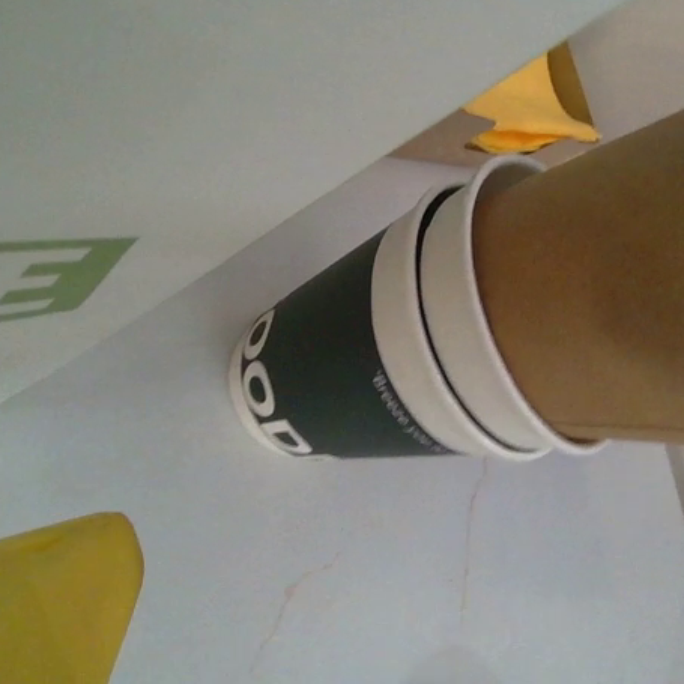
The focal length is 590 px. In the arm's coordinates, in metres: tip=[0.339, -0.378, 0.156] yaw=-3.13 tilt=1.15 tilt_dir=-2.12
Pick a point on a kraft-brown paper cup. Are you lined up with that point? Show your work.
Kraft-brown paper cup: pixel (600, 263)
Spot straight below the gripper: (87, 570)
Offset right in the picture ~ 0.028 m
Offset up in the picture ~ 0.054 m
Picture right, in the arm's axes = (cos(yaw), sin(yaw)) = (cos(-3.13), sin(-3.13)) = (-1.000, -0.012)
Picture up, in the arm's axes = (-sin(yaw), cos(yaw)) = (0.012, -1.000)
Move = offset right * picture right + offset up * picture up = 0.028 * (-1.000, -0.012) + 0.054 * (0.012, -1.000) = (-0.027, -0.054) m
Goal = tip + move = (0.339, -0.378) + (-0.027, -0.054) = (0.312, -0.432) m
Length of the move = sqrt((-0.027)**2 + (-0.054)**2) = 0.060 m
Lined up (within 0.02 m)? 0.060 >= 0.02, so no
